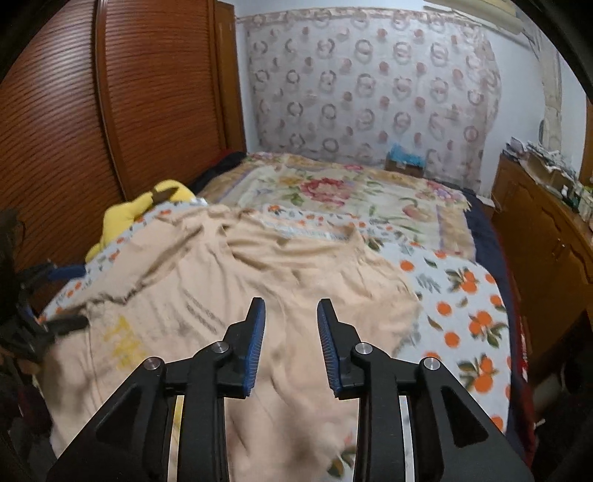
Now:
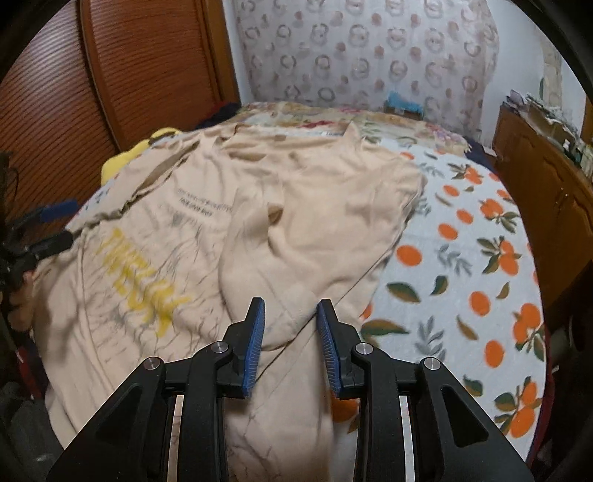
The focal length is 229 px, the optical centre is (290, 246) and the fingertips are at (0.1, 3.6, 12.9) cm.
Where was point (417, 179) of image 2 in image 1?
[413, 314]
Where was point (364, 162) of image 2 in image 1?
[365, 285]
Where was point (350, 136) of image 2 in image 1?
[354, 246]
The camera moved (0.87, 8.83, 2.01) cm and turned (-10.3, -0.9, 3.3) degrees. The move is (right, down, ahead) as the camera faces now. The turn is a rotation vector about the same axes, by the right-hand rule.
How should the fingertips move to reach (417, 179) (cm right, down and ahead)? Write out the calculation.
Match in image 1: (413, 314)
Lens distortion: too large to triangulate
Depth by eye ≈ 18.8 cm
Right of the camera ≈ 12.2 cm
Down from the camera ≈ -6.4 cm
From the fingertips = (right, down, depth) − fingertips = (12.2, -6.4, 18.8) − (0.1, 3.6, 12.9) = (12.1, -10.0, 5.9) cm
Would closing now pinch that exact spot? no
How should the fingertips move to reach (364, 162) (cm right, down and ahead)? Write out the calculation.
Match in image 1: (365, 285)
Lens distortion: too large to triangulate
Depth by eye ≈ 24.1 cm
Right of the camera ≈ 8.5 cm
Down from the camera ≈ -9.5 cm
From the fingertips = (right, down, depth) − fingertips = (8.5, -9.5, 24.1) − (0.1, 3.6, 12.9) = (8.4, -13.1, 11.2) cm
Would closing now pinch that exact spot? no
